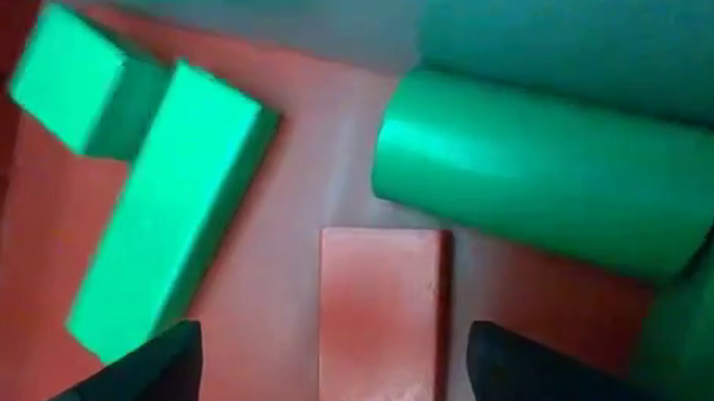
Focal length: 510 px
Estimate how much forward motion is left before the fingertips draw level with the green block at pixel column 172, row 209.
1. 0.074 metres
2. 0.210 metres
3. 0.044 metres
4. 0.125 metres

3

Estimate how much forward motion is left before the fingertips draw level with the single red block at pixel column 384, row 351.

0.011 metres

